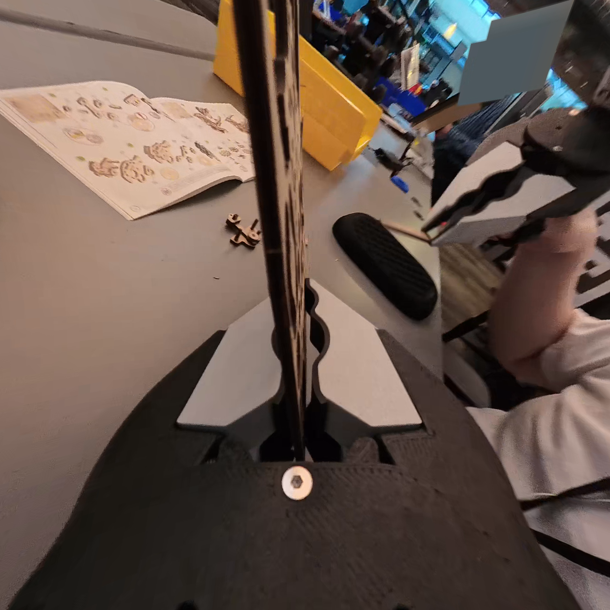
<question>Which one is farther, camera-wise: point (262,418) or the table near (99,297)? Reply in plain English.</question>
<answer>the table near (99,297)</answer>
<question>How much is the distance from the table near (99,297) to point (43,281)? Roughly is fine. Reply in plain English.</question>
<answer>I'd say 3 centimetres.</answer>
<question>Camera distance of point (122,321)? Roughly is fine. Reply in plain English.</question>
<answer>It's about 16 centimetres away.</answer>
<question>With point (43,492) as zero, what's the depth of point (43,281)? Roughly is fine. Reply in plain English.</question>
<answer>Point (43,281) sits 4 centimetres further back.</answer>
<question>Tell me how far into the scene point (143,512) sits, measured from the camera. Roughly is fine. Reply in plain English.</question>
<answer>Around 5 centimetres.</answer>
